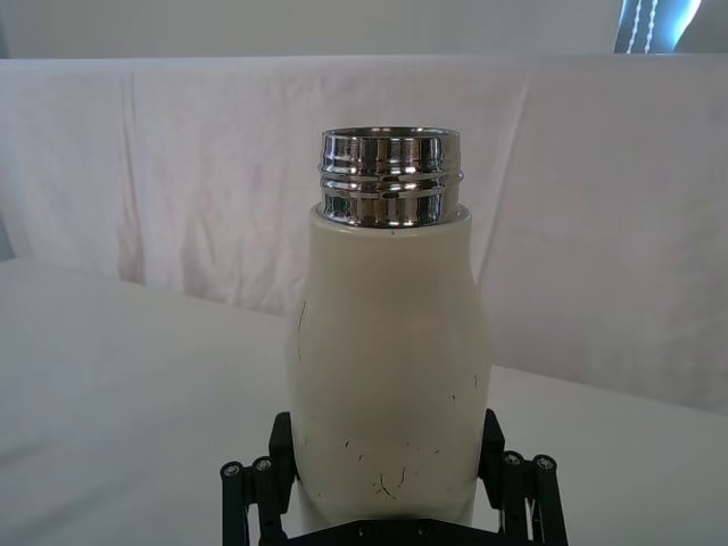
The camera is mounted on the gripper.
- Where along the depth axis is point 377,479, counting from the camera? Use a full sentence.
- The depth of point 377,479 is 0.138 metres.
- I want to know how far point 81,487 is from the camera. Use a full sentence.
- From where the picture was taken, point 81,487 is about 0.297 metres away.
- dist point 7,247 to point 81,487? Use a full sentence.
- The distance from point 7,247 to point 81,487 is 0.755 metres.
